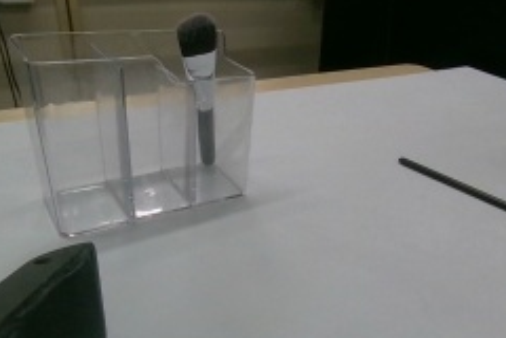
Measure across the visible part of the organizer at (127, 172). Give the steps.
True span: about 12.7 cm
Opposite edges: (33, 138), (252, 92)
Apparent span = sqrt((252 - 33)^2 + (138 - 92)^2) = 224 px
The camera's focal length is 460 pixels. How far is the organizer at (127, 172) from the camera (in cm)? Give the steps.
Distance = focal length * true span / apparent span = 460 * 12.7 / 224 = 26.1 cm
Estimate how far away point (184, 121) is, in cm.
26.9
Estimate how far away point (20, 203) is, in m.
0.294
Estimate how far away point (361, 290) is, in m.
0.254
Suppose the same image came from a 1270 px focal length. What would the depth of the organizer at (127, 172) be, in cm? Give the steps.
Distance = focal length * true span / apparent span = 1270 * 12.7 / 224 = 72.0 cm
